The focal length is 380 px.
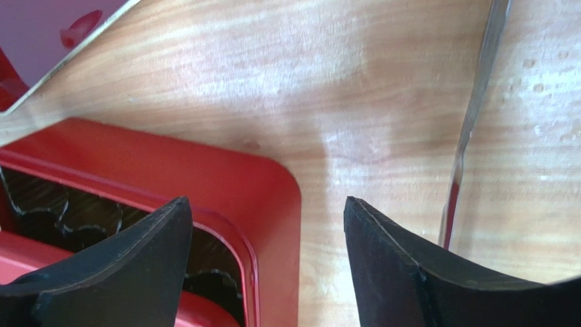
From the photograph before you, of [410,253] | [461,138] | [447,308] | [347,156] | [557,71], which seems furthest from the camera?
[347,156]

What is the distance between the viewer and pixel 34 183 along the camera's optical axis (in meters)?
0.221

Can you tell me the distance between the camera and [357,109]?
0.555 ft

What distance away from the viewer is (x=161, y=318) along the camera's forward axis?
0.108 metres

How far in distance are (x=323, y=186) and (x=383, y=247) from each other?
0.097 m

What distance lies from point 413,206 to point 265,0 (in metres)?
0.114

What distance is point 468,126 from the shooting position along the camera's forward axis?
0.508 ft

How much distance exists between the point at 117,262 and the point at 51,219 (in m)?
0.185

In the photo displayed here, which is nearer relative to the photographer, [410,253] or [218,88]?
[410,253]

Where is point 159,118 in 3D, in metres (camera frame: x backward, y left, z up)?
(-0.218, 0.076, 0.026)

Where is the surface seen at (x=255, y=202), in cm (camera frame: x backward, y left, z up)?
(-16.9, 1.6, -1.7)

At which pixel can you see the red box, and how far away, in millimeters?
[249,191], 173 millimeters

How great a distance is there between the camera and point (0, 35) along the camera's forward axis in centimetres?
23.8

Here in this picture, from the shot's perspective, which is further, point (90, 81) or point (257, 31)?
point (90, 81)

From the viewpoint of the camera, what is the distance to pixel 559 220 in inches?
6.22

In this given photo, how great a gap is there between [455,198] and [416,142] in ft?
0.102

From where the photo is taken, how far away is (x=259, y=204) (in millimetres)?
169

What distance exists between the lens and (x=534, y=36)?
0.133 meters
